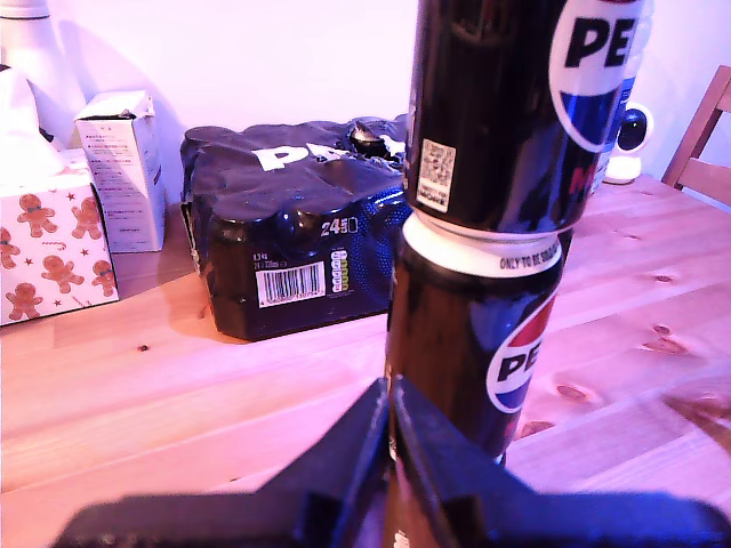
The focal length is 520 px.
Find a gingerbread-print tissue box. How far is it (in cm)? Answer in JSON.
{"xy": [46, 247], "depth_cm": 44.7}
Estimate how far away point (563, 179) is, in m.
0.16
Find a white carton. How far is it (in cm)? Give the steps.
Pixel: (122, 171)
Edge pixels: (110, 92), (139, 253)
Size in the image = √((139 − 110)² + (253 − 92)²) = 164 px
True size ≈ 17.3 cm
Distance from the camera = focal length × true size ÷ size in the image = 520 × 17.3 ÷ 164 = 54.9 cm
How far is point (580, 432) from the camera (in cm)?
40.1
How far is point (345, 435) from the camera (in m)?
0.10
